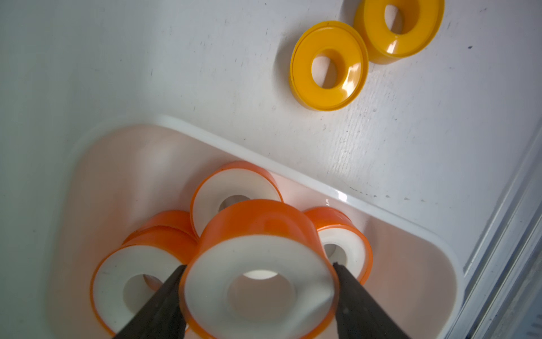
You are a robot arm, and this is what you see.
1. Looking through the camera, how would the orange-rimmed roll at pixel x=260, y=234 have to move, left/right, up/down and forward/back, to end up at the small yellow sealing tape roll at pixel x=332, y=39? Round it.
2 inches to the right, then 4 inches up, then 2 inches forward
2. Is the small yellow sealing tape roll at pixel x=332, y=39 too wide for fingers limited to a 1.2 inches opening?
yes
